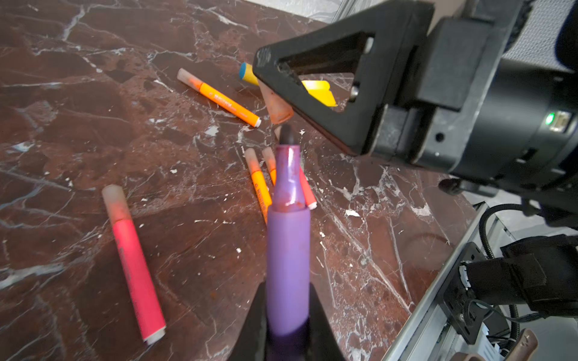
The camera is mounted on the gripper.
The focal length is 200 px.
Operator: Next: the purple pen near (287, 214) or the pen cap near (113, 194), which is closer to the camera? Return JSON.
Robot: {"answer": "purple pen"}
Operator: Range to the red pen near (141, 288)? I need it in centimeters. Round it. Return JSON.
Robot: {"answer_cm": 17}
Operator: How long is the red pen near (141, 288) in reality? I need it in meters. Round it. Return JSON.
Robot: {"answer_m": 0.14}
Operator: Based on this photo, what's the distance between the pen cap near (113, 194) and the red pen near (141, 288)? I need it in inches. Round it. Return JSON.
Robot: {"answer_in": 3}
